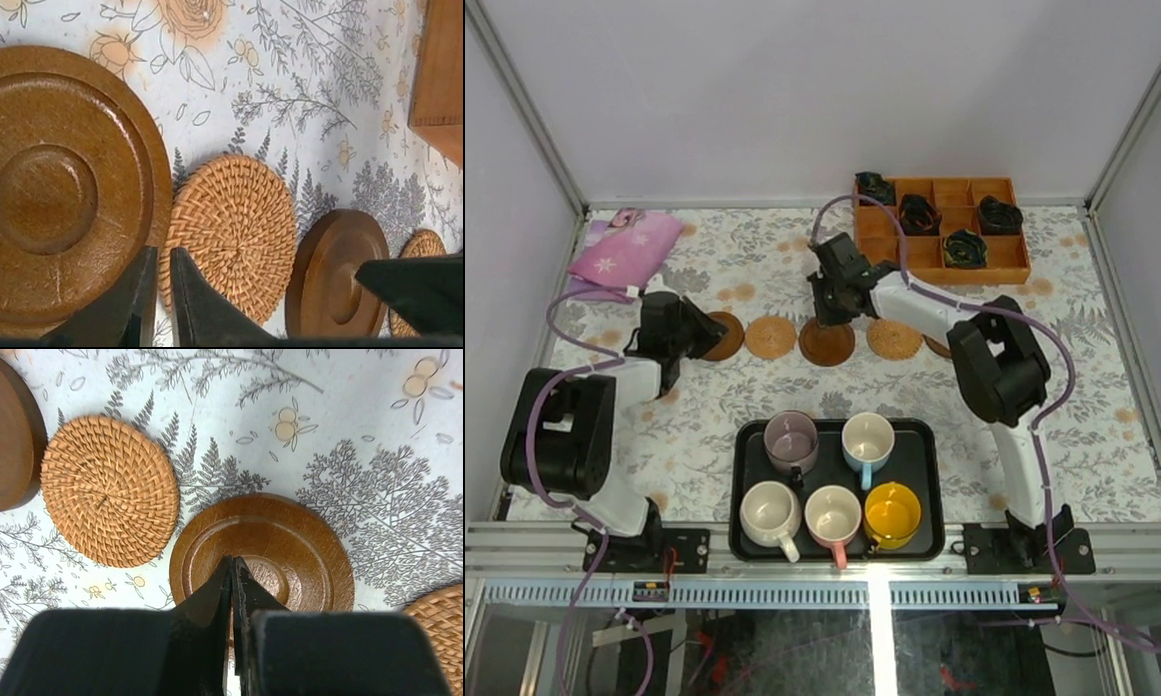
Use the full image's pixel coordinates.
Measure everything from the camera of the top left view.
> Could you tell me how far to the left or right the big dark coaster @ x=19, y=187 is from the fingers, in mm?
Left: 50 mm
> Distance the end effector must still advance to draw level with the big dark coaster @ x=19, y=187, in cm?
2.4 cm
